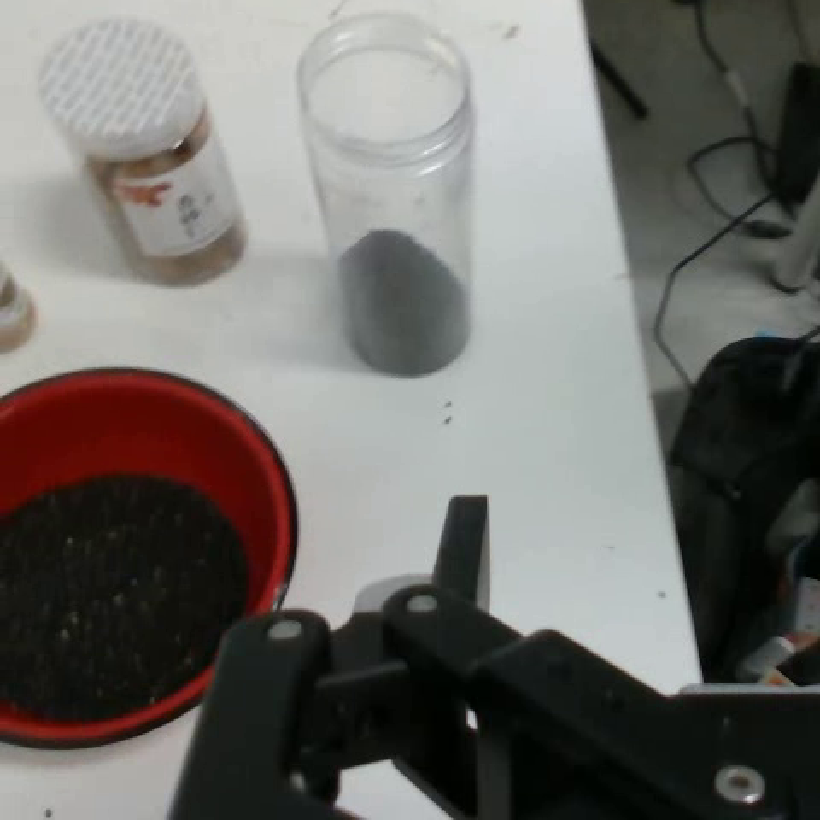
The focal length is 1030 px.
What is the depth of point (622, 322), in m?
0.54
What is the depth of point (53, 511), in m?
0.45
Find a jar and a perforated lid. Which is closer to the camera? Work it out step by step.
Jar: at (385, 86), depth ~ 37.3 cm
Perforated lid: at (120, 89), depth ~ 43.1 cm
Compare the depths: 37.3 < 43.1
Closer: jar
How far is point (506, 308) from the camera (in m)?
0.54
